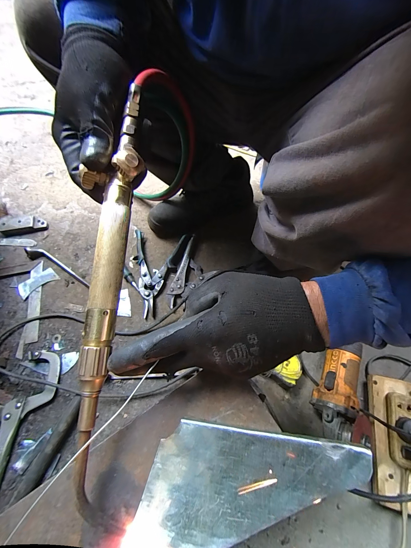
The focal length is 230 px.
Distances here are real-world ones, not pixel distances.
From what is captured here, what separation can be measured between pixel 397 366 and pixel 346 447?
0.406 metres

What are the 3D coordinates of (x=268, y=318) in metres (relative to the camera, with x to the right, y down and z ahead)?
(0.052, 0.037, 0.193)

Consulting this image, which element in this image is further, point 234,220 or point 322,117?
point 234,220

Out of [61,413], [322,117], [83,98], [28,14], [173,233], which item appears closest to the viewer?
[322,117]

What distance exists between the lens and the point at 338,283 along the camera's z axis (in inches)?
7.89

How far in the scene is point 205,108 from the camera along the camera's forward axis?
0.388 m

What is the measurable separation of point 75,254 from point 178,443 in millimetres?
557

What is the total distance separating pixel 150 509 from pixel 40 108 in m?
1.358

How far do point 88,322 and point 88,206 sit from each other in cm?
60.5

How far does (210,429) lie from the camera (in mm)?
217

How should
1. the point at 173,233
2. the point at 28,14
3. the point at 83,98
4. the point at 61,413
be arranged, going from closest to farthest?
the point at 83,98, the point at 28,14, the point at 61,413, the point at 173,233

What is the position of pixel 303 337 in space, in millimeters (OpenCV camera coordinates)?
(83, 54, 197)

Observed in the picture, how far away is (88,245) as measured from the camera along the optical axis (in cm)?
63.2

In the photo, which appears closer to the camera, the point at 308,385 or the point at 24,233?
the point at 308,385

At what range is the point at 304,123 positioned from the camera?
227 millimetres

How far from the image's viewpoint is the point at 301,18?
0.178m

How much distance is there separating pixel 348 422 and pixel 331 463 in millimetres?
225

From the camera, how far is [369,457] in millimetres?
207

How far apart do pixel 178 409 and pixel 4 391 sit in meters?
0.446

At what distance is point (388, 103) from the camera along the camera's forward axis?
0.133 meters

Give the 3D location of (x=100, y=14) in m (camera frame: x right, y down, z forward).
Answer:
(-0.109, -0.270, 0.242)

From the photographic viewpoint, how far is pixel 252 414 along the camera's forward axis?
23.5cm

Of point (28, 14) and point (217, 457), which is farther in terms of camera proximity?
point (28, 14)
